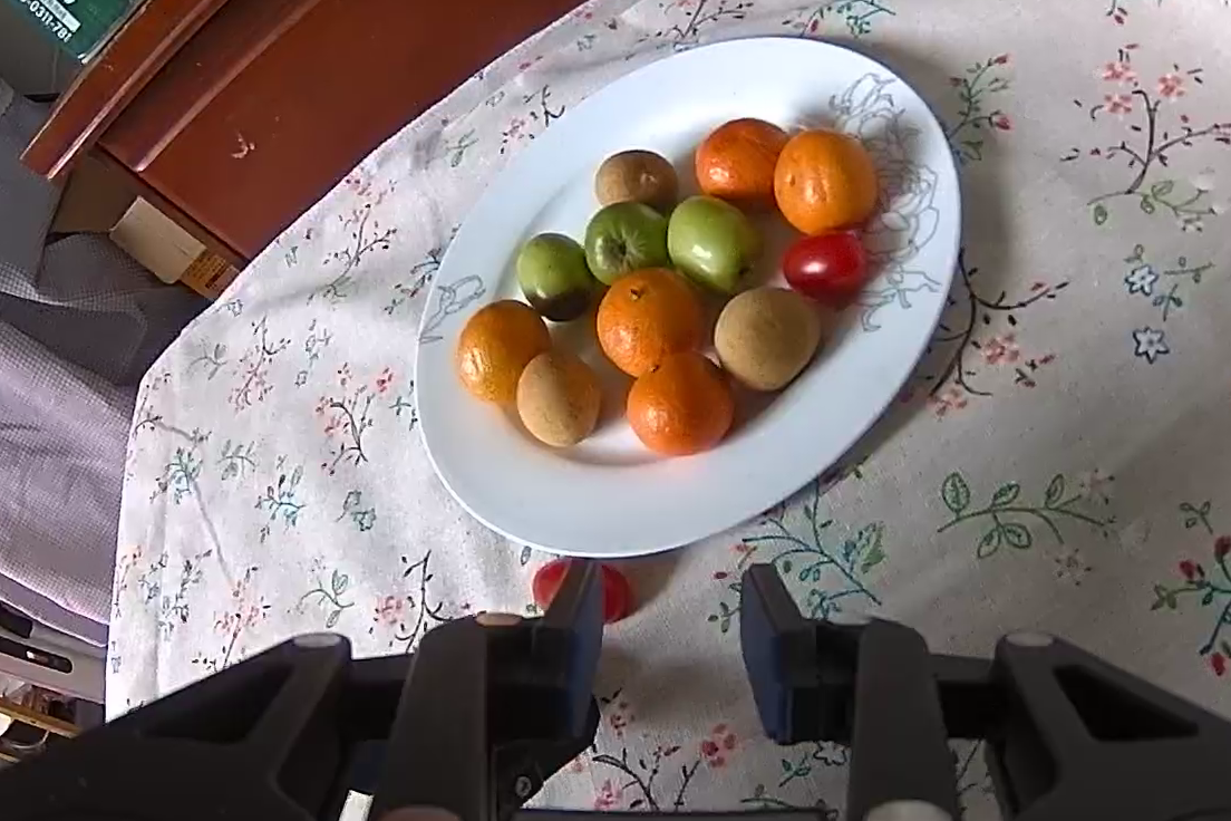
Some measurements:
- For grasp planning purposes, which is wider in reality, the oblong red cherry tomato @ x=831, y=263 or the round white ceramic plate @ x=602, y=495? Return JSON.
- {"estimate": "round white ceramic plate"}
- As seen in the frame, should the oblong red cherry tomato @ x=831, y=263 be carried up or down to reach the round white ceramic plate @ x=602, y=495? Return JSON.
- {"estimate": "down"}
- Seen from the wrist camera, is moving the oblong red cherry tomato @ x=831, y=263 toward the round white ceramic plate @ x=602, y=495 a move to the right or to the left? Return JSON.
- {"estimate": "left"}
